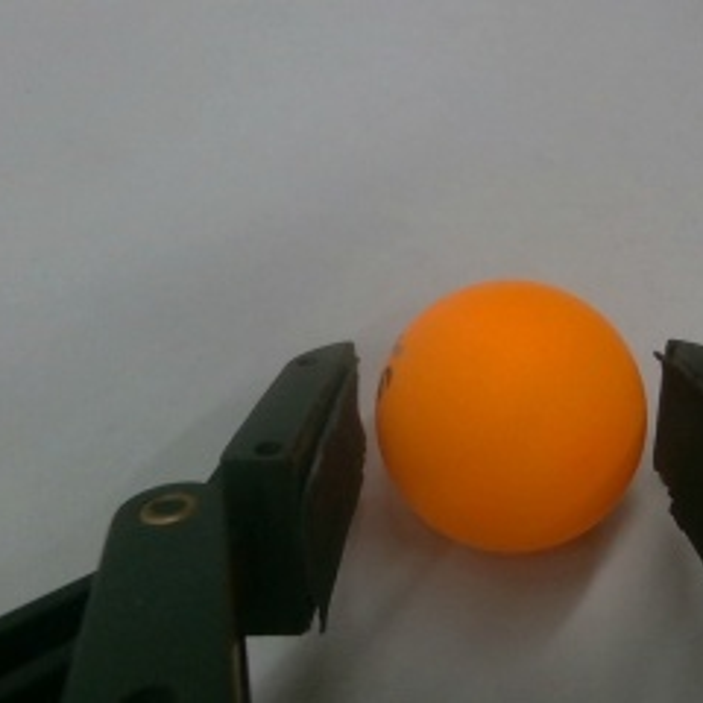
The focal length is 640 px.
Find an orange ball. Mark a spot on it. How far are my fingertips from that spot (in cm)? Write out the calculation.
Where the fingertips would meet: pixel (503, 394), depth ≈ 11.4 cm
Orange ball: pixel (508, 411), depth ≈ 8.2 cm
Ahead = object depth - fingertip depth = 8.2 - 11.4 = -3.2 cm
Right of the fingertips ≈ -0.2 cm
Down from the fingertips ≈ 0.0 cm
Distance = √(ahead² + right² + down²) = √((-3.2)² + (-0.2)² + 0.0²) = 3.2 cm
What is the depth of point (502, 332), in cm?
8.1
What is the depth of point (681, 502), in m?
0.088
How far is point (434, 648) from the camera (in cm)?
9.8
